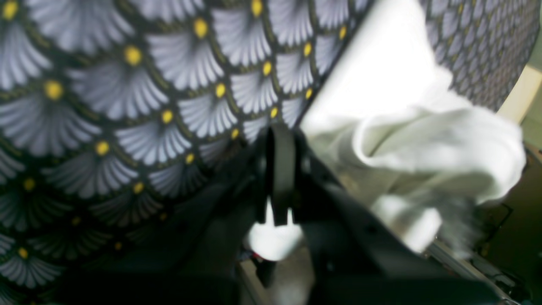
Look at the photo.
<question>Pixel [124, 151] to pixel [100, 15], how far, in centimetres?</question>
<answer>5.1 centimetres</answer>
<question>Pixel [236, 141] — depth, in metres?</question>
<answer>Maybe 0.131 metres.</answer>
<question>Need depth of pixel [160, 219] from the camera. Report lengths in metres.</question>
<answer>0.128 metres or so.</answer>
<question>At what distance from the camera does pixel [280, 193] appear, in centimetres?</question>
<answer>The depth is 9.5 centimetres.</answer>
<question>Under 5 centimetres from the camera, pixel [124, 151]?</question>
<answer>No</answer>
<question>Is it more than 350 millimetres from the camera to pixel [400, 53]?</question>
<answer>No</answer>
